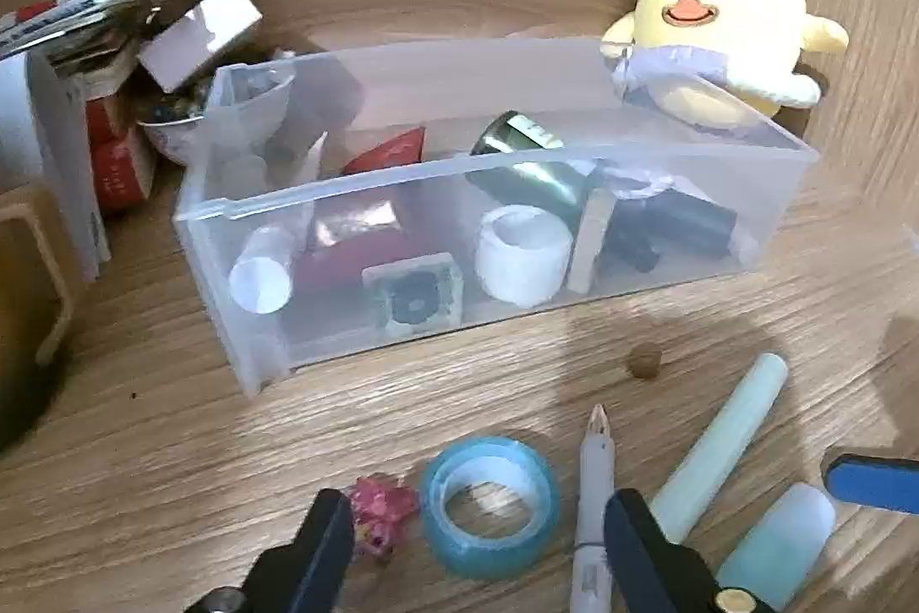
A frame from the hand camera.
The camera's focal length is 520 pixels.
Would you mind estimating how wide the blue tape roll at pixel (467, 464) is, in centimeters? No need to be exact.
I'd say 4cm.
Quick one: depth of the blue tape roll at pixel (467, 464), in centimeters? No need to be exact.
Around 15cm.
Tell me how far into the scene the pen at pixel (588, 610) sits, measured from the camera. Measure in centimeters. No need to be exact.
Depth: 12cm.
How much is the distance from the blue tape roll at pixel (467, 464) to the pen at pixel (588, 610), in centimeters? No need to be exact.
Straight line: 5cm.
